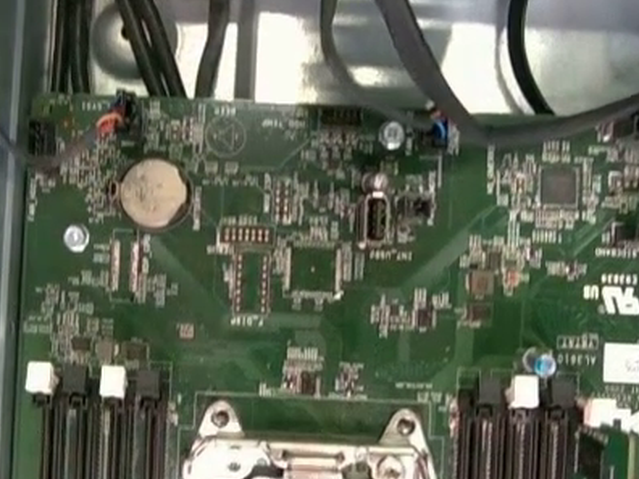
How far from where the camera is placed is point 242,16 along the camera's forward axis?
21.2cm

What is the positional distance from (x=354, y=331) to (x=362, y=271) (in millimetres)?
18

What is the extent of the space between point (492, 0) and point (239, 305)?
0.426 feet

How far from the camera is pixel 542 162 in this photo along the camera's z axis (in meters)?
0.20

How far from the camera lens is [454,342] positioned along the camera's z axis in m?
0.20

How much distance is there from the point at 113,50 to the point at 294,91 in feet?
0.20

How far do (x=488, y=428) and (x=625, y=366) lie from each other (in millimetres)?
47

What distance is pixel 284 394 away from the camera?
0.630ft

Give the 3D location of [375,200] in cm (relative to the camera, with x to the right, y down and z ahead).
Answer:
(1.6, -1.1, 18.6)

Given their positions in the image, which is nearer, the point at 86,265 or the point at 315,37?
the point at 86,265

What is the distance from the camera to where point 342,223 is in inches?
7.73

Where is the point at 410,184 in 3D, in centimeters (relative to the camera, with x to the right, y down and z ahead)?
(2.7, -1.7, 19.9)

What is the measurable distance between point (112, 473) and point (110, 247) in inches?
2.66

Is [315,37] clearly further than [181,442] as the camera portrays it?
Yes

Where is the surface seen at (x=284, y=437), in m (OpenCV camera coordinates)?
(-0.011, 0.060, 0.190)

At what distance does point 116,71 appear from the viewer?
20.8 centimetres

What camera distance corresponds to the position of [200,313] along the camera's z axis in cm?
19.1

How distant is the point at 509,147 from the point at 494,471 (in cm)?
9.8

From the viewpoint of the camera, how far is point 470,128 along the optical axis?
177 mm

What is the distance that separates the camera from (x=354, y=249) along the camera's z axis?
0.20m
